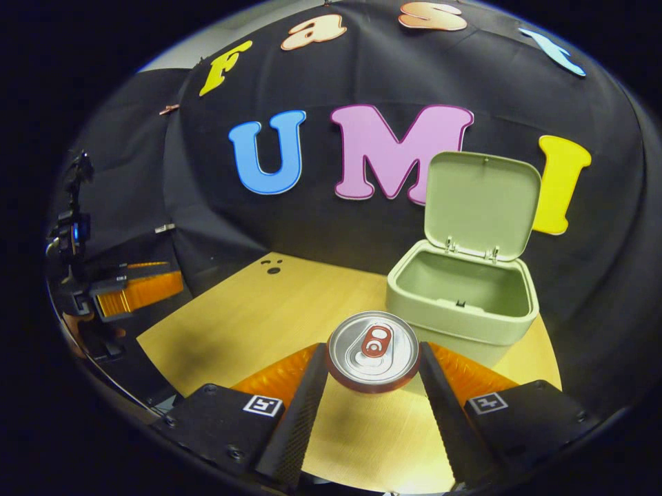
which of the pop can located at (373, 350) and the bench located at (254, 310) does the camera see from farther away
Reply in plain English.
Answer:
The bench, I'd say.
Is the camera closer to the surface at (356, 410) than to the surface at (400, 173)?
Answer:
yes
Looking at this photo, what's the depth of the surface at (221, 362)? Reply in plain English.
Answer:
Maybe 43.8 centimetres.
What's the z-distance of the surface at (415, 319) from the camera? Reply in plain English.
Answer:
24.0 centimetres.
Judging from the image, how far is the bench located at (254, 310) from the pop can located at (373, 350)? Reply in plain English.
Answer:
Roughly 61.6 centimetres in a straight line.
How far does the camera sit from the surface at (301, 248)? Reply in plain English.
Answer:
That's 87.6 centimetres.
